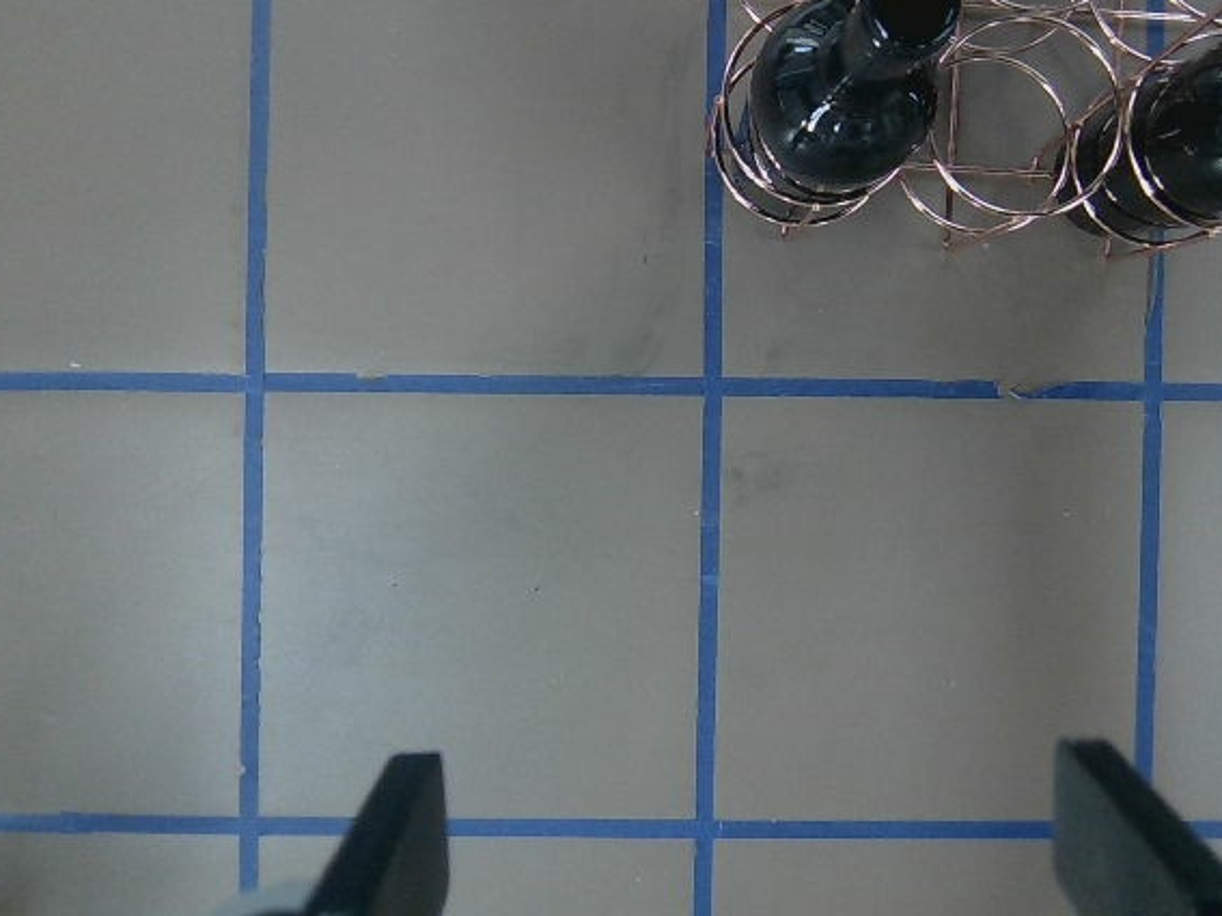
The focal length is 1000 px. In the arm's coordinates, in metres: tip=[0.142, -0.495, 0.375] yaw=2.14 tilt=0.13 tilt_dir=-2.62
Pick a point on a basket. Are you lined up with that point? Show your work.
Basket: at (1007, 162)
Going straight down, the gripper lands at: (690, 534)
Gap right in the image ≈ 0.173 m
Gap up in the image ≈ 0.196 m
Image right, in the arm's axes = (cos(yaw), sin(yaw)) = (cos(2.14), sin(2.14)) = (-0.539, 0.842)
Image up, in the arm's axes = (-sin(yaw), cos(yaw)) = (-0.842, -0.539)
Move = gap right × image right + gap up × image up = 0.173 × (-0.539, 0.842) + 0.196 × (-0.842, -0.539) = (-0.258, 0.040) m
Goal = tip + move = (0.142, -0.495) + (-0.258, 0.040) = (-0.116, -0.455) m
Distance to move = √((-0.258)² + 0.040²) = 0.261 m
Lined up (within 0.02 m)? 0.261 ≥ 0.02, so no
